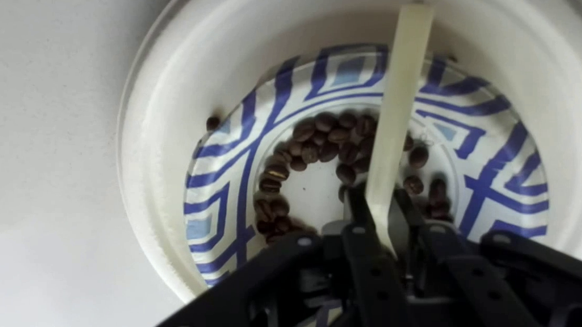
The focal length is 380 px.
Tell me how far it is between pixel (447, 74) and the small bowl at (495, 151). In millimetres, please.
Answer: My estimate is 37 millimetres.
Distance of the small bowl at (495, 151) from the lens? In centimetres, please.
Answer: That's 14.8 centimetres.
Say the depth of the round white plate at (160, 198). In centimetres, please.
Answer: It's roughly 16.5 centimetres from the lens.
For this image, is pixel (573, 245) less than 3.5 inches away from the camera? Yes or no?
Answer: no
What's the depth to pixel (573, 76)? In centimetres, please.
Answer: The depth is 14.0 centimetres.
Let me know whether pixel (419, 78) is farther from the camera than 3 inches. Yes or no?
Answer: yes
